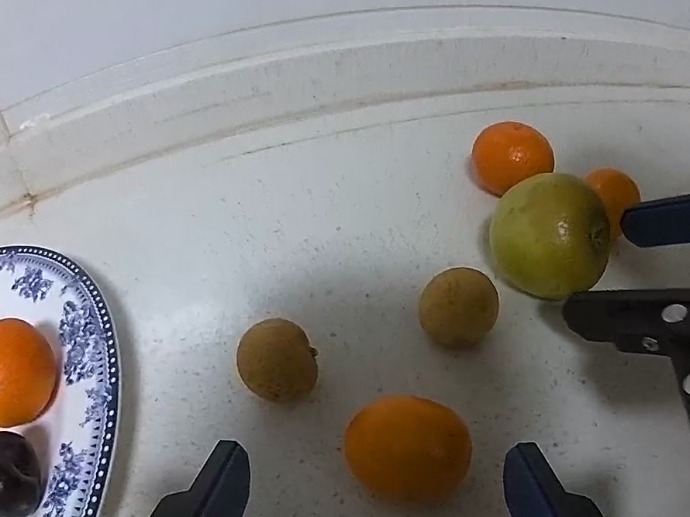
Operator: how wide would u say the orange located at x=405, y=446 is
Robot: 35 millimeters
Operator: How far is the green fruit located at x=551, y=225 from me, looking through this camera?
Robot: 155 millimeters
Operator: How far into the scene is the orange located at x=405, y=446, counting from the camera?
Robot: 121 millimeters
